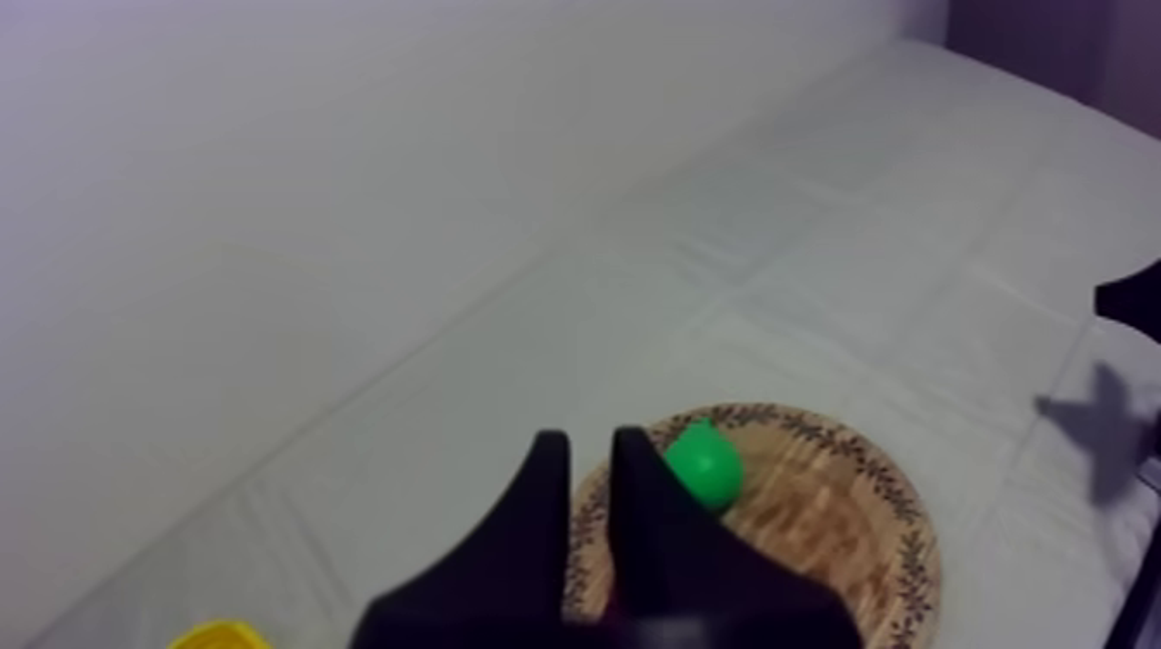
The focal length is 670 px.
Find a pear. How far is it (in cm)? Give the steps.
Position in the image: (707, 465)
Opposite edges: (677, 433), (740, 496)
Apparent span = sqrt((740 - 677)**2 + (496 - 433)**2) = 89 px
True span ~ 7.8 cm
Depth = focal length * true span / apparent span = 670 * 7.8 / 89 = 58.7 cm
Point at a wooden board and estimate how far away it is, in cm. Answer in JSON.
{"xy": [819, 520], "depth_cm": 54.4}
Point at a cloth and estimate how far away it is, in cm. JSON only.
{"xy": [434, 399], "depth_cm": 73.1}
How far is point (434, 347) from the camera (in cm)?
79.0
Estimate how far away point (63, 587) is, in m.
0.590
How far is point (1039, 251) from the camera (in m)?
0.690
